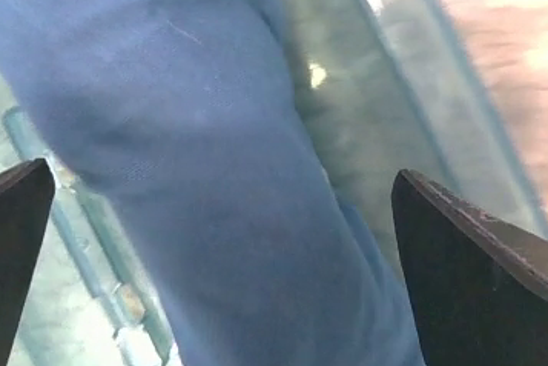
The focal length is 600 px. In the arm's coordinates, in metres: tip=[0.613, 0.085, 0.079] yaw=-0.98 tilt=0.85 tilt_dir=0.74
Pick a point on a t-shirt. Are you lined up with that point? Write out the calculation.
T-shirt: pixel (169, 93)
Spot straight below the gripper: (220, 180)
Gap right in the image: about -0.013 m
Gap up in the image: about 0.022 m
Image right, in the arm's axes = (cos(yaw), sin(yaw)) = (cos(-0.98), sin(-0.98)) = (0.557, -0.830)
Image up, in the arm's axes = (-sin(yaw), cos(yaw)) = (0.830, 0.557)
Move = gap right * image right + gap up * image up = -0.013 * (0.557, -0.830) + 0.022 * (0.830, 0.557) = (0.011, 0.023) m
Goal = tip + move = (0.613, 0.085) + (0.011, 0.023) = (0.624, 0.108) m
Length of the move = sqrt(0.011^2 + 0.023^2) = 0.025 m
Lined up (within 0.02 m)? 0.025 >= 0.02, so no
